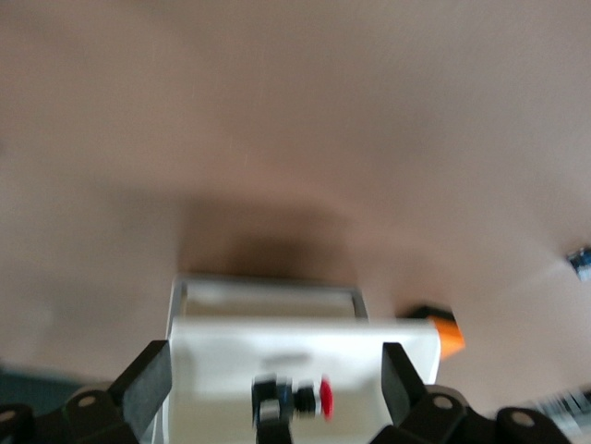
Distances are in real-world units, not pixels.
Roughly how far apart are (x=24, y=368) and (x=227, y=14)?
774 mm

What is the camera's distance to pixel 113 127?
1.087 feet

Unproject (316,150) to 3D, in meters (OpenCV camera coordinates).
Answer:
(0.018, -0.078, 0.368)

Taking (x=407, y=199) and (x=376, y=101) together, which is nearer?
(x=376, y=101)

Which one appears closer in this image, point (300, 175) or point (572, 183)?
point (300, 175)

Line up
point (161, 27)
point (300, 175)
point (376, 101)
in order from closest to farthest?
1. point (161, 27)
2. point (376, 101)
3. point (300, 175)

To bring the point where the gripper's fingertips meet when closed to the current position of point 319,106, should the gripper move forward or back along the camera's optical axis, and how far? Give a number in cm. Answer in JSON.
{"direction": "forward", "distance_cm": 16.8}

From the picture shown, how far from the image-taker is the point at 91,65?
28.9 centimetres

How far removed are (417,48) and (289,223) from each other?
0.774 ft

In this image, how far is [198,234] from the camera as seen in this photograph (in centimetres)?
44.9

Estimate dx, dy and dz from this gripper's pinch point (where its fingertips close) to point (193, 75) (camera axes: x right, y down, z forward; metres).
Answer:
(-0.079, -0.190, 0.138)

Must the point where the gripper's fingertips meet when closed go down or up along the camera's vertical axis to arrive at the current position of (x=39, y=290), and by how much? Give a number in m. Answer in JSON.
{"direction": "down", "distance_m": 0.031}

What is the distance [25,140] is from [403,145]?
14.50 inches

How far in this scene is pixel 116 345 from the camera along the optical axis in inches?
25.66

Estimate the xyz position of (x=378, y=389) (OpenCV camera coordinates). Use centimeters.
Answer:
(11.7, 24.1, 52.4)

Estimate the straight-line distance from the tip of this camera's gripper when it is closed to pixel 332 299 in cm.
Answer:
39.7

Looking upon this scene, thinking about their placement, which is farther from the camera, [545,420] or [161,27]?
[161,27]

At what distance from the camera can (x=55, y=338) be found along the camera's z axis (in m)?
0.615

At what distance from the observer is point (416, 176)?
40.5 cm

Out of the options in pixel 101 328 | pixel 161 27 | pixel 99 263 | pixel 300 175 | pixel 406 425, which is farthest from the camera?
pixel 101 328

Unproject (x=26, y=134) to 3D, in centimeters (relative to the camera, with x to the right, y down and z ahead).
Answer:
(-25.3, -8.5, 33.0)

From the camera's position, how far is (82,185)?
0.378 metres

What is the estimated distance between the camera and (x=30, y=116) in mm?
317

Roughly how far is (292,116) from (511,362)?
861 mm

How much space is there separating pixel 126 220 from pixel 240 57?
24.0 cm

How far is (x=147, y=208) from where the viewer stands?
0.410 meters

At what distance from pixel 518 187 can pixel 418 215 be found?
12.1 centimetres
